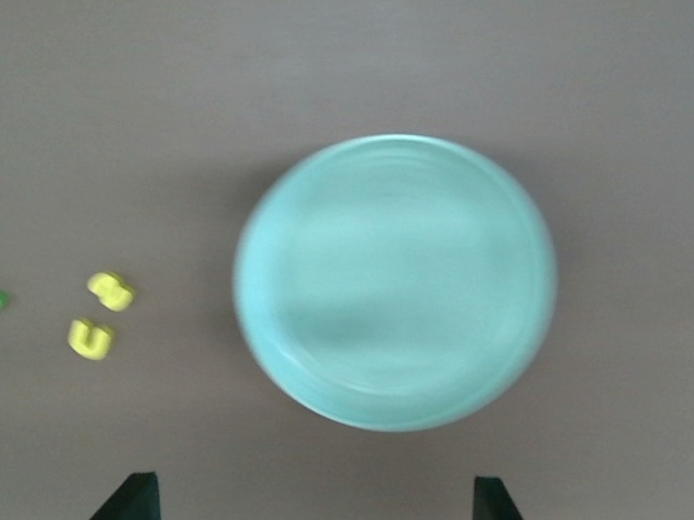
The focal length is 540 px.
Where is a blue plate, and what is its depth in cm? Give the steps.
Pixel: (395, 276)
Edge pixels: (235, 282), (553, 282)
Apparent span = 553 - 235 = 318 px
Physical span: about 20.2 cm
Depth = focal length * physical span / apparent span = 540 * 20.2 / 318 = 34.3 cm
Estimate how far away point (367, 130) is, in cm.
33.4
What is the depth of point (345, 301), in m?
0.36
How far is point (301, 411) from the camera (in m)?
0.40
